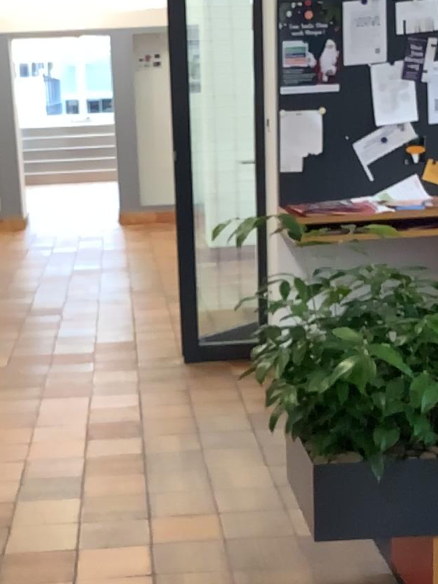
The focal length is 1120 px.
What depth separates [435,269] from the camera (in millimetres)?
3301

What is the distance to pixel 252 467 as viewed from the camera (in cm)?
449

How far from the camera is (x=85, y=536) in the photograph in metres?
3.82

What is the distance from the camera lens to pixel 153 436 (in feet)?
16.0

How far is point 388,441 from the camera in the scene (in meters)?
2.85

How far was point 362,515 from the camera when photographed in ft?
9.75
